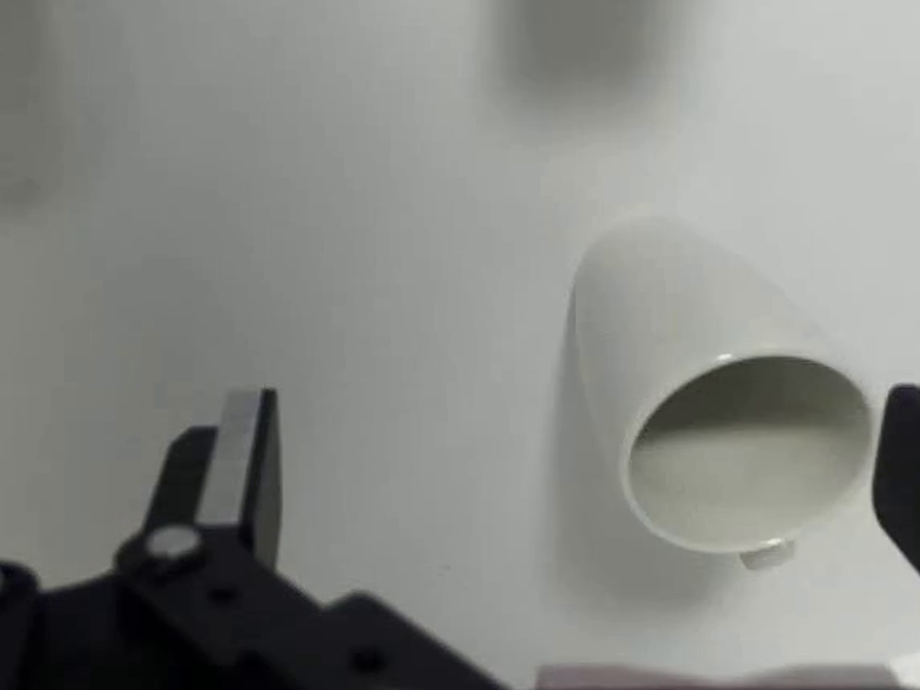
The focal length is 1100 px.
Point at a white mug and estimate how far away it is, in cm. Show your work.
Pixel: (727, 399)
Opposite edges: (580, 268), (819, 520)
Size in pixels = √((819 - 580)² + (520 - 268)²) = 347 px
True size ≈ 10.7 cm
Depth = focal length · true size / size in pixels = 1100 · 10.7 / 347 = 33.9 cm
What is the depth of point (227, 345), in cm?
38.6
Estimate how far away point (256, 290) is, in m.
0.376
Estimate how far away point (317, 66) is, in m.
0.340
